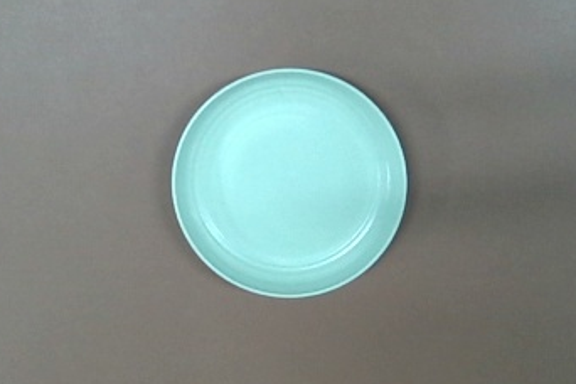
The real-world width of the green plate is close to 0.199 m.
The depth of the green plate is 0.577 m.
